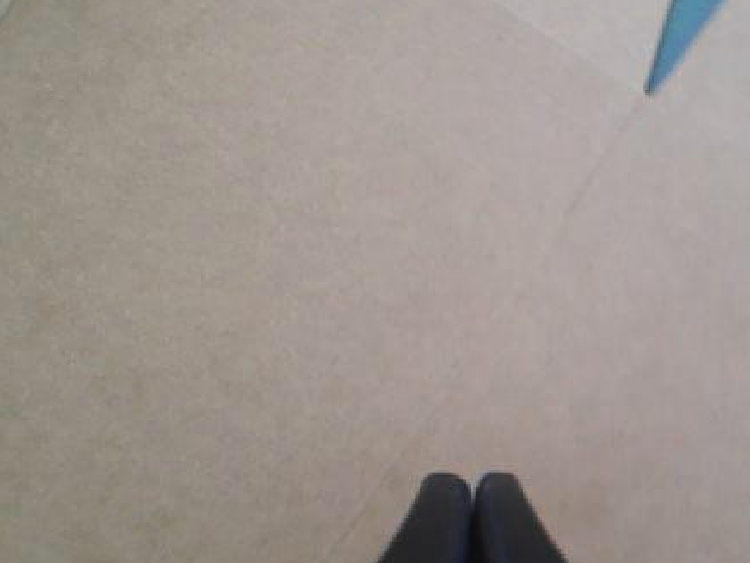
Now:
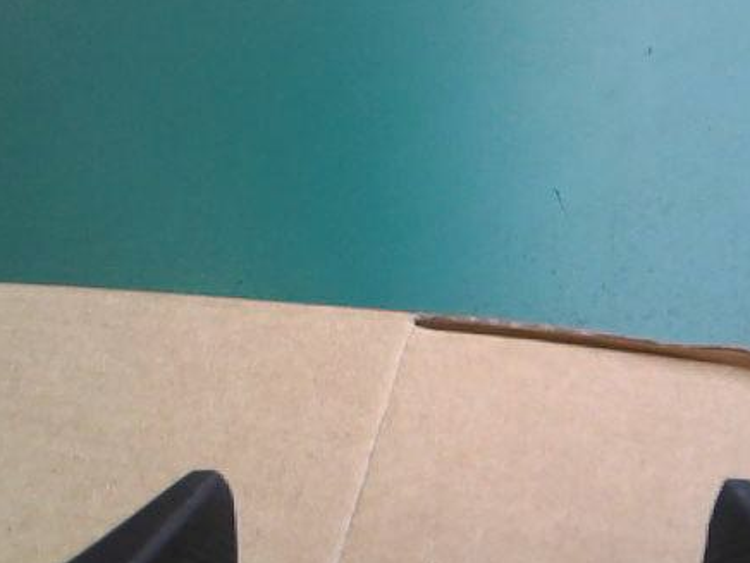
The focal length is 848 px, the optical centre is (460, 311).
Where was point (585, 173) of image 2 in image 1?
out of view
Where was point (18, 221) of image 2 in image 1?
out of view
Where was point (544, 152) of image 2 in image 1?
out of view
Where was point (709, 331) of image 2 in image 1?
out of view
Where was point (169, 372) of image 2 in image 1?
out of view
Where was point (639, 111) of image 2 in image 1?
out of view
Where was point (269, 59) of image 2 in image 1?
out of view
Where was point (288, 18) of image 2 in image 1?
out of view
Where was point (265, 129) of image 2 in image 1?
out of view
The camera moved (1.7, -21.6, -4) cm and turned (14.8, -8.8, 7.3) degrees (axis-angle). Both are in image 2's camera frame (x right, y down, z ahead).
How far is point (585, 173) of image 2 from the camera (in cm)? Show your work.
Same point in image 1: out of view, so can't triangulate
Depth ≈ 41.0 cm
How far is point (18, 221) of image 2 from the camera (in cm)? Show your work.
Same point in image 1: out of view, so can't triangulate
Depth ≈ 50.8 cm
